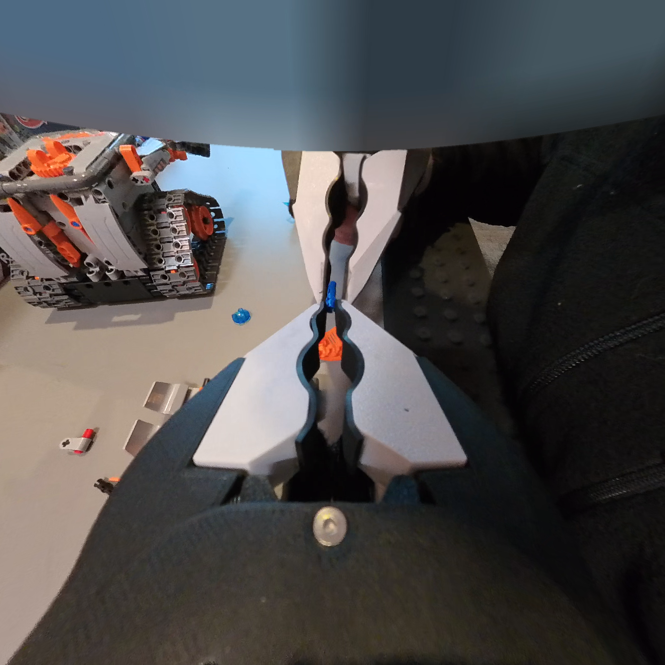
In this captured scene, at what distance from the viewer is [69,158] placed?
0.669 ft

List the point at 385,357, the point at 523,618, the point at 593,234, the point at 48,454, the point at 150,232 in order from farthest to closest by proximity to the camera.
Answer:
1. the point at 150,232
2. the point at 48,454
3. the point at 593,234
4. the point at 385,357
5. the point at 523,618

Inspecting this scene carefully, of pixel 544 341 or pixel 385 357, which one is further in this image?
pixel 544 341

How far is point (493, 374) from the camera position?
0.191 meters

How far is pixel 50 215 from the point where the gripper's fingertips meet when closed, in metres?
0.230

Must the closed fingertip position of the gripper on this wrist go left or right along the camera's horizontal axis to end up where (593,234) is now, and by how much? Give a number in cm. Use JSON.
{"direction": "right", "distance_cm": 13.5}

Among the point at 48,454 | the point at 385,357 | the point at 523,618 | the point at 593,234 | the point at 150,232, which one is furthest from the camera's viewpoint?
the point at 150,232

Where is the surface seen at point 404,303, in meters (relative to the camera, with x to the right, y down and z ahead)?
(0.060, -0.024, 0.233)

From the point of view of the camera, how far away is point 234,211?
0.362 metres

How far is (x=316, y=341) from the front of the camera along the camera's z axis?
0.104 m

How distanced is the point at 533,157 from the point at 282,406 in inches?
12.89

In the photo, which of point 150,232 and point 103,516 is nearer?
point 103,516

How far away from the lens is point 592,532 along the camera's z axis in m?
0.118

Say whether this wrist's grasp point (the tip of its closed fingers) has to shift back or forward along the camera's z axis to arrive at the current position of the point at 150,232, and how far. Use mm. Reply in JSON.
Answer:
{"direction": "forward", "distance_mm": 82}

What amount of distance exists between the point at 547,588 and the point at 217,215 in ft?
1.217

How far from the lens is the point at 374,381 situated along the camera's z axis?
85 millimetres

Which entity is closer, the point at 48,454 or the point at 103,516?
the point at 103,516

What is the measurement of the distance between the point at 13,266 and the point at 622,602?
1.433ft

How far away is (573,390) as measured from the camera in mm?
136

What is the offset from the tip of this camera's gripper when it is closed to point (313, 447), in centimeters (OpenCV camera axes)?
(-1.3, 9.2, 3.5)

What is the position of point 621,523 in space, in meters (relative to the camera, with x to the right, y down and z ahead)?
(0.114, 0.075, 0.110)

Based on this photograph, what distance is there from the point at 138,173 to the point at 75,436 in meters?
0.199

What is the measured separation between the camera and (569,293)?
0.149m

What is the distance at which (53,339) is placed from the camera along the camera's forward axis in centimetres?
24.9

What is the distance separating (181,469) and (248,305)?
8.50 inches

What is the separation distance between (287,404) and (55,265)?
25.8 cm

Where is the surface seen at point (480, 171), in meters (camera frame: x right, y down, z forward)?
(0.147, -0.159, 0.276)
